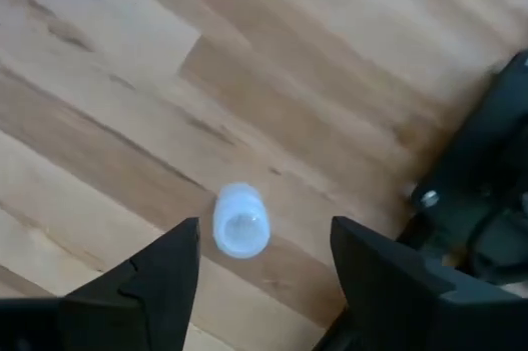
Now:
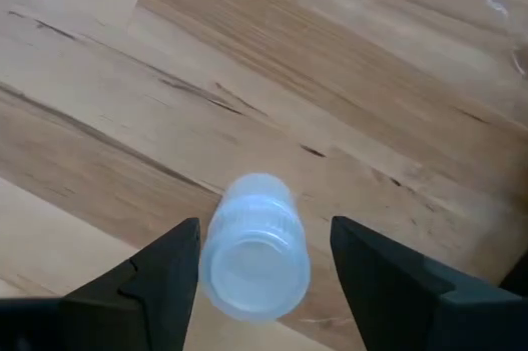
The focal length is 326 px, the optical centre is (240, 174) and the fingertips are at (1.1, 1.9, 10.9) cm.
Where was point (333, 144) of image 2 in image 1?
[287, 169]
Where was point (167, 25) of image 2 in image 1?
[196, 89]
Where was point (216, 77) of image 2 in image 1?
[223, 122]
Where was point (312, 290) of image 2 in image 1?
[267, 259]
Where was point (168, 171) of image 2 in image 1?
[182, 176]
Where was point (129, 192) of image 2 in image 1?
[154, 187]
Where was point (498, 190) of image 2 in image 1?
[378, 203]
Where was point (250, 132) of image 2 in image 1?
[239, 156]
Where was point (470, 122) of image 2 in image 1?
[365, 163]
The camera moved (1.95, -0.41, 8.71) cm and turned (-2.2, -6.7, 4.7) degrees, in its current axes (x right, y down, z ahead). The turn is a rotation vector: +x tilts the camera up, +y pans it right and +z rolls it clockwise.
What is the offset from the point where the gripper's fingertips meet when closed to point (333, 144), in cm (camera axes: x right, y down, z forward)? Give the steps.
Match in image 1: (287, 169)
Lens distortion: small
Corrected for the turn = (287, 169) rotated by (2.2, 6.7, -4.7) degrees = (326, 151)
Parallax in x = 326 − 333 = -7 px, too small to triangulate
Depth ≈ 14.0 cm
Right of the camera = (x − centre x) × depth / focal length = (333 − 240) × 14.0 / 326 = 4.0 cm
Down from the camera = (y − centre y) × depth / focal length = (144 − 174) × 14.0 / 326 = -1.3 cm
Offset = (right, down, depth) − fingertips = (4.0, -1.3, 14.0) − (1.1, 1.9, 10.9) = (2.9, -3.2, 3.1) cm
Between the fingers? no
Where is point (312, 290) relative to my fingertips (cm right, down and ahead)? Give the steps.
Match in image 1: (267, 259)
Lens distortion: small
Corrected for the turn = (267, 259) rotated by (2.2, 6.7, -4.7) degrees = (312, 243)
Parallax in y = 243 − 290 = -47 px
Pixels from centre = 243 − 174 = 69 px
Depth = (focal length × move down − pixels from centre × move ahead) / parallax = (326 × (-0.41) − 69 × 8.71) / (-47) = (-133.66 − 600.99) / (-47) = -734.65 / (-47) = 15.6 cm
Right of the camera = (x − centre x) × depth / focal length = (312 − 240) × 15.6 / 326 = 3.4 cm
Down from the camera = (y − centre y) × depth / focal length = (290 − 174) × 15.6 / 326 = 5.6 cm
Offset = (right, down, depth) − fingertips = (3.4, 5.6, 15.6) − (1.1, 1.9, 10.9) = (2.3, 3.7, 4.7) cm
Between the fingers? no
